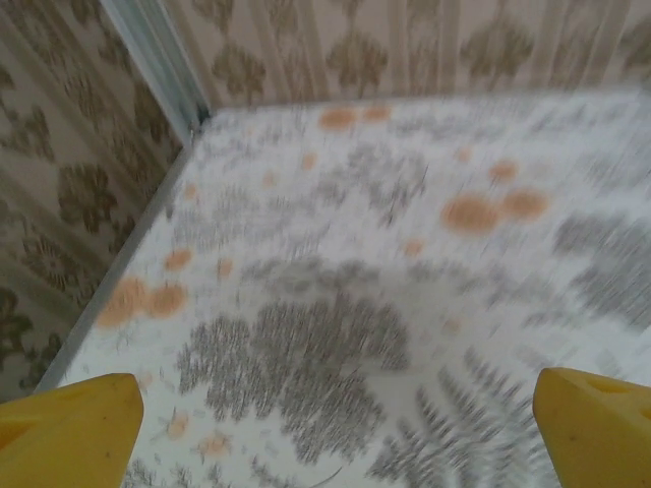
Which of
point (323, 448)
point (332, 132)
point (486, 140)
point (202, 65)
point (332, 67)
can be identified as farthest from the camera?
point (202, 65)

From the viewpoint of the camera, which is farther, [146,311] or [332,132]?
[332,132]

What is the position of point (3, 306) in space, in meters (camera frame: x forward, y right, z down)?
(0.311, -0.258, 0.049)

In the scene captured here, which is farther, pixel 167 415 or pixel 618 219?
pixel 618 219

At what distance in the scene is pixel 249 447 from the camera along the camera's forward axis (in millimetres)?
228

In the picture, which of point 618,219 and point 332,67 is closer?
point 618,219

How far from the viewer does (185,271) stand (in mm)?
320

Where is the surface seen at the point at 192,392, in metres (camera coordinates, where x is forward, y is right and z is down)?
(0.255, -0.088, 0.096)

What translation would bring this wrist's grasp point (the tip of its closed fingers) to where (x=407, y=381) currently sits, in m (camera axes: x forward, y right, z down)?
(0.141, 0.045, 0.047)

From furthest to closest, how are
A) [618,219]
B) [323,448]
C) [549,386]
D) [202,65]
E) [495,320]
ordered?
[202,65], [618,219], [495,320], [323,448], [549,386]

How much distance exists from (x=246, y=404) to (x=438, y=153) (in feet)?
0.845

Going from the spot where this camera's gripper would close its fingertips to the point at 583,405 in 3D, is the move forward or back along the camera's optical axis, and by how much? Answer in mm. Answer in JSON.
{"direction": "back", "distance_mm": 17}

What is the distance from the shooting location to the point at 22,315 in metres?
0.326

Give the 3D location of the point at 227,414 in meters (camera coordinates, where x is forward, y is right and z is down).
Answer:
(0.243, -0.063, 0.105)

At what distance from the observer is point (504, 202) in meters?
0.304

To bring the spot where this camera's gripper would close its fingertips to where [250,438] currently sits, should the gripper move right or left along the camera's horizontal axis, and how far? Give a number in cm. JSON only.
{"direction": "left", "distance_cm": 4.8}

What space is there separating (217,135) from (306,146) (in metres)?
0.112

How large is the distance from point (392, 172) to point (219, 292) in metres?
0.177

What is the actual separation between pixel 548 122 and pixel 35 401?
0.398 m

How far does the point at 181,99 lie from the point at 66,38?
14.3cm

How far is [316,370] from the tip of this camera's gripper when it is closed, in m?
0.162

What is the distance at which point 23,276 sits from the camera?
325 millimetres

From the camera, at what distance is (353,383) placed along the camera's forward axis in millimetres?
240

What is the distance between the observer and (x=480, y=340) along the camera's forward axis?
9.54 inches

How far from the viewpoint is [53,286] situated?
35.1 cm

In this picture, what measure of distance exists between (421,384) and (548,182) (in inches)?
7.56

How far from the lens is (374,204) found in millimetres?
328
